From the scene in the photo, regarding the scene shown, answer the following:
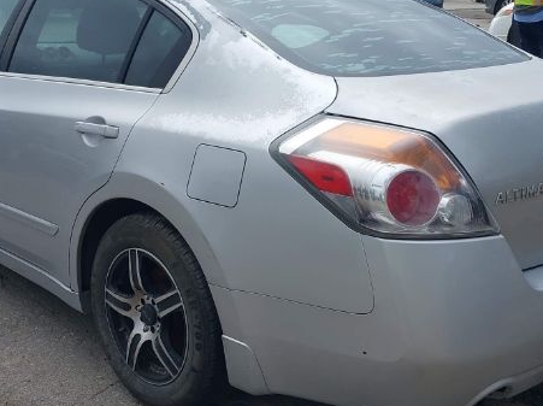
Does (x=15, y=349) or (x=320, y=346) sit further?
(x=15, y=349)

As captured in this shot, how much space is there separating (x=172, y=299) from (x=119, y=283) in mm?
316

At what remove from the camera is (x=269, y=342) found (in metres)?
2.48

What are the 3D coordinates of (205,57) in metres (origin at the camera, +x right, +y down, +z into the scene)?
(-0.23, -0.50, 2.81)

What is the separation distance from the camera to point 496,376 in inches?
91.4

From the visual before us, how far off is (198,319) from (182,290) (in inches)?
4.3

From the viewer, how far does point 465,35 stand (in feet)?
11.2

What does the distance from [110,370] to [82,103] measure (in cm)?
109

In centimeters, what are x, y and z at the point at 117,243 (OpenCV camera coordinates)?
(-55, 14, 291)

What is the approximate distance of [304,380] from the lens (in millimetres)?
2468

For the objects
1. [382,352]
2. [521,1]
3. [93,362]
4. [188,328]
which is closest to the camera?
[382,352]

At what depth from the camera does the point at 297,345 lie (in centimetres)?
242

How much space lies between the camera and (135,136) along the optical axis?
281cm

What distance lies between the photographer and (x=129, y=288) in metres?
3.00

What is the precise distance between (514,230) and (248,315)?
2.65 feet

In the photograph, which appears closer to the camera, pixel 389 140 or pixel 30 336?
pixel 389 140

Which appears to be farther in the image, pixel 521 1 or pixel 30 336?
pixel 521 1

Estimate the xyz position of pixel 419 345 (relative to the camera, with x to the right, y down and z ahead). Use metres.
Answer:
(0.39, 0.38, 2.22)

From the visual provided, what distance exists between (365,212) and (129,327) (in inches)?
47.2

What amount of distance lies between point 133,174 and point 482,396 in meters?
1.29

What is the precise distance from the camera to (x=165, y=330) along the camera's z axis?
2901mm

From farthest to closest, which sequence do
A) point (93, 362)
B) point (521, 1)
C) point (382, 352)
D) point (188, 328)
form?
point (521, 1) > point (93, 362) > point (188, 328) > point (382, 352)

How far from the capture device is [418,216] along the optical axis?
2.25 meters
